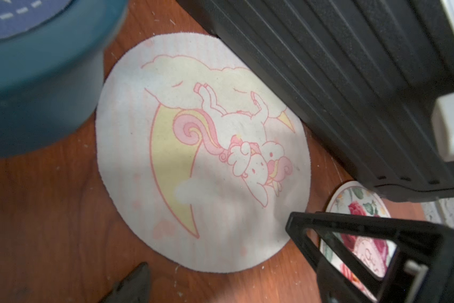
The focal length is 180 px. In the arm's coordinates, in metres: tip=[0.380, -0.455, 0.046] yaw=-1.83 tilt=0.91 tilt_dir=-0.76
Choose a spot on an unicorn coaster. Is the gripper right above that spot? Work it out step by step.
Unicorn coaster: pixel (204, 155)
Where the gripper would land: (212, 257)
Offset right in the image ≈ -0.009 m
Offset up in the image ≈ 0.064 m
Image right, in the arm's axes = (cos(yaw), sin(yaw)) = (cos(-1.83), sin(-1.83)) = (-0.256, -0.967)
Image up, in the arm's axes = (-sin(yaw), cos(yaw)) = (0.967, -0.256)
Move = offset right × image right + offset up × image up = -0.009 × (-0.256, -0.967) + 0.064 × (0.967, -0.256) = (0.064, -0.008) m
New position = tip + move = (0.380, -0.455) + (0.064, -0.008) = (0.444, -0.463) m
Length of the move = √(0.064² + (-0.008)²) = 0.064 m
Lined up (within 0.02 m)? 0.064 ≥ 0.02, so no
